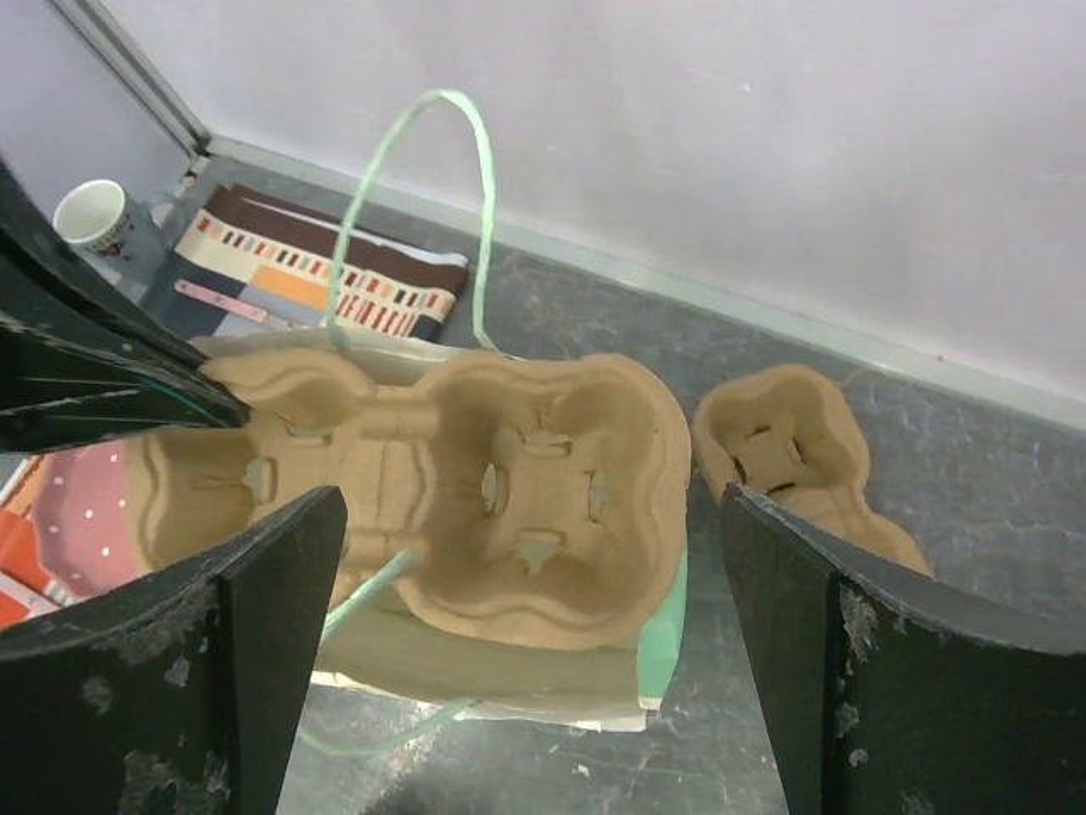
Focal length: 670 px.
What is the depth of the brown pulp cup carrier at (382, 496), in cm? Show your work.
Actual span: about 21.4 cm
Opposite edges: (130, 490), (684, 505)
Apparent span = sqrt((684 - 130)^2 + (505 - 490)^2) = 554 px
Distance = focal length * actual span / apparent span = 670 * 21.4 / 554 = 25.9 cm
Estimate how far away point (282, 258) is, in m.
0.64
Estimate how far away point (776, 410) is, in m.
0.48
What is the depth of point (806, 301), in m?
0.54
